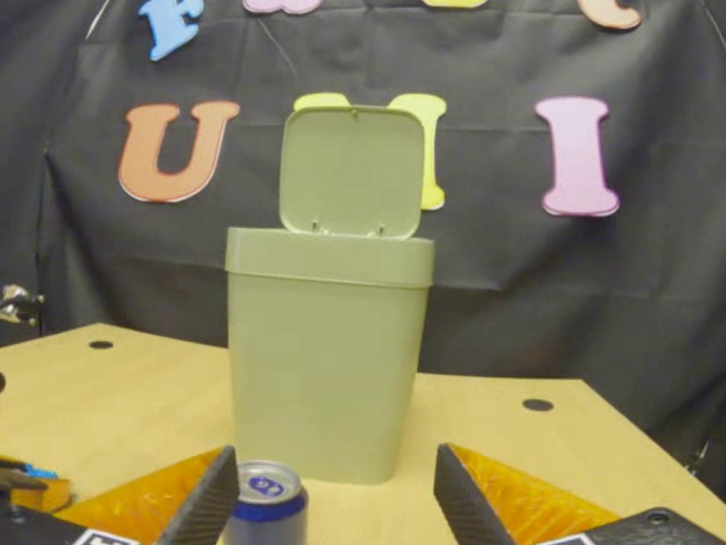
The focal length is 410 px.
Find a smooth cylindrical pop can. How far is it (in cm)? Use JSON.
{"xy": [268, 516], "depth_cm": 22.5}
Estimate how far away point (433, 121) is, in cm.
83.6
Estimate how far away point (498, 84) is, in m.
0.787
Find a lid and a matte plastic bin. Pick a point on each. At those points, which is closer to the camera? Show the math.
Lid: pixel (354, 146), depth ~ 52.7 cm
Matte plastic bin: pixel (325, 275), depth ~ 36.9 cm
Compare the depths: 36.9 < 52.7
Closer: matte plastic bin
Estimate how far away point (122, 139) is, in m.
0.926
